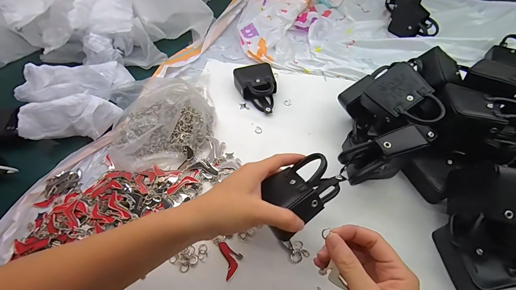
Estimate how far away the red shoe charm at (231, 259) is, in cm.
32.6
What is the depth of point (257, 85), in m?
0.470
